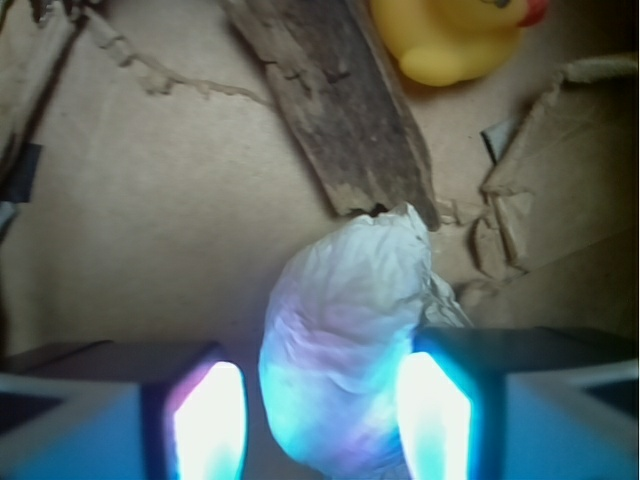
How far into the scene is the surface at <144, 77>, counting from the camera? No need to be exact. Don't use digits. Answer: Seven centimetres.
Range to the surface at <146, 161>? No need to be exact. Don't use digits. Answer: Seven centimetres.
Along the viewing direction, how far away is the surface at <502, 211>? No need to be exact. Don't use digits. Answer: Eight centimetres.
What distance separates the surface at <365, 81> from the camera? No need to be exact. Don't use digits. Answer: Six centimetres.
